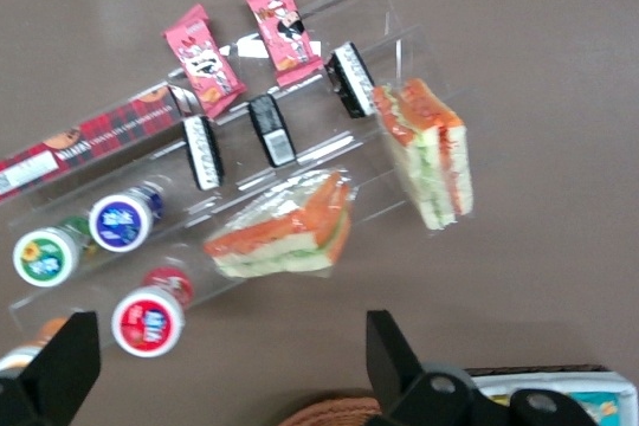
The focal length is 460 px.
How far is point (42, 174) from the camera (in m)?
0.485
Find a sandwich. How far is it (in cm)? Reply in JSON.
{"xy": [427, 143], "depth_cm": 34.7}
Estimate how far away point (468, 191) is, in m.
0.409
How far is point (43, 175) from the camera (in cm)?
48.5
